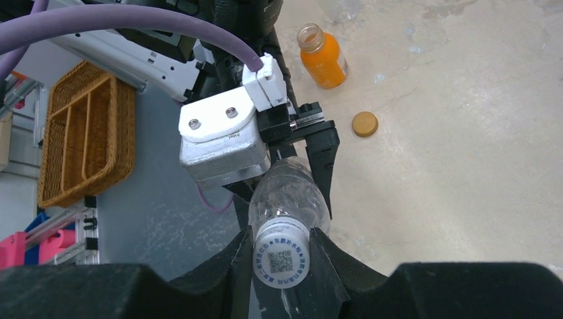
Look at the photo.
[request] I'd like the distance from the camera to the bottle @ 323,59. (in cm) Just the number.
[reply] 44.1
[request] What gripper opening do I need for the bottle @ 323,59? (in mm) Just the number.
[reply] 61
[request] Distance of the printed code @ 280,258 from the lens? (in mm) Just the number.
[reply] 129
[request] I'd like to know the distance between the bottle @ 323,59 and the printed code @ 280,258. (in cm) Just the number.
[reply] 37.6
